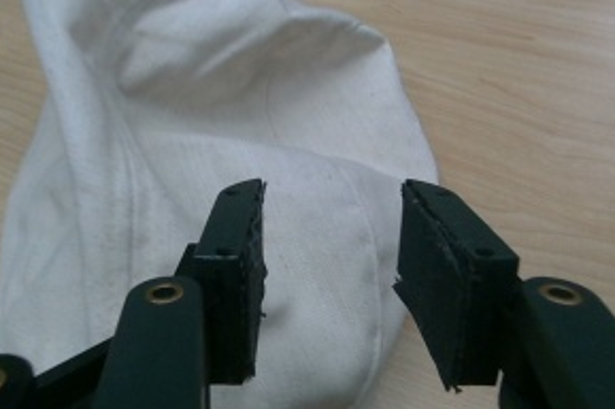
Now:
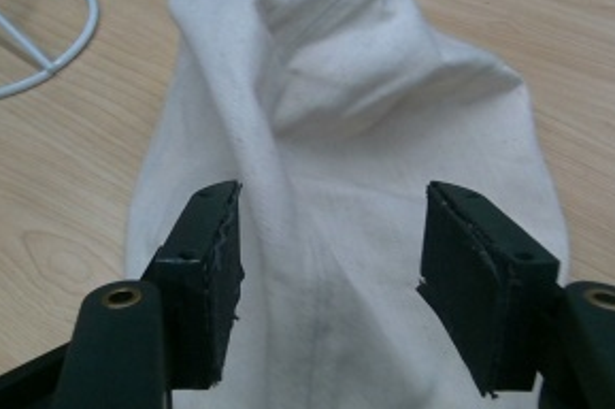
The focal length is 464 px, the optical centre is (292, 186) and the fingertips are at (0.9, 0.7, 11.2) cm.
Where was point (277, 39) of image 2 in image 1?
[116, 0]
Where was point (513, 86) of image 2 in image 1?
[377, 44]
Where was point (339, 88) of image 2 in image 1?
[186, 45]
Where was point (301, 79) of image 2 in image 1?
[147, 39]
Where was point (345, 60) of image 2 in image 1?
[191, 19]
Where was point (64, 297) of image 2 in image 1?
out of view
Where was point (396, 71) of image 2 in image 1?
[243, 26]
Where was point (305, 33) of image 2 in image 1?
out of view
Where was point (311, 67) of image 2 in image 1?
[156, 27]
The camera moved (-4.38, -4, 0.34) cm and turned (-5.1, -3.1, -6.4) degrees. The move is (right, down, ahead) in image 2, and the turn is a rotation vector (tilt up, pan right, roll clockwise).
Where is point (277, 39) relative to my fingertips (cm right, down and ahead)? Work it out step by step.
Match in image 1: (116, 0)
Lens distortion: small
With the camera's turn undone = (116, 0) rotated by (5.1, 3.1, 6.4) degrees = (162, -64)
Shift in x = 162 − 277 = -115 px
Pixels from centre = 162 − 292 = -130 px
Depth = (focal length × move right − pixels from centre × move ahead) / shift = (464 × (-4.38) − (-130) × 0.34) / (-115) = (-2032.32 − (-44.2)) / (-115) = -1988.12 / (-115) = 17.3 cm
Right of the camera = (x − centre x) × depth / focal length = (277 − 292) × 17.3 / 464 = -0.6 cm
Down from the camera = (y − centre y) × depth / focal length = (39 − 186) × 17.3 / 464 = -5.5 cm
From the fingertips = (right, down, depth) − fingertips = (-0.6, -5.5, 17.3) − (0.9, 0.7, 11.2) = (-1.5, -6.2, 6.1) cm
Would closing now pinch that exact spot? no
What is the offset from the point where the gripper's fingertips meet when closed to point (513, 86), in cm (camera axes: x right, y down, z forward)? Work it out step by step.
Match in image 1: (377, 44)
Lens distortion: small
With the camera's turn undone = (377, 44) rotated by (5.1, 3.1, 6.4) degrees = (425, 8)
Shift in x = 425 − 513 = -88 px
Pixels from centre = 425 − 292 = 133 px
Depth = (focal length × move right − pixels from centre × move ahead) / shift = (464 × (-4.38) − 133 × 0.34) / (-88) = (-2032.32 − 45.22) / (-88) = -2077.54 / (-88) = 23.6 cm
Right of the camera = (x − centre x) × depth / focal length = (513 − 292) × 23.6 / 464 = 11.2 cm
Down from the camera = (y − centre y) × depth / focal length = (86 − 186) × 23.6 / 464 = -5.1 cm
From the fingertips = (right, down, depth) − fingertips = (11.2, -5.1, 23.6) − (0.9, 0.7, 11.2) = (10.3, -5.8, 12.4) cm
Would closing now pinch that exact spot? no
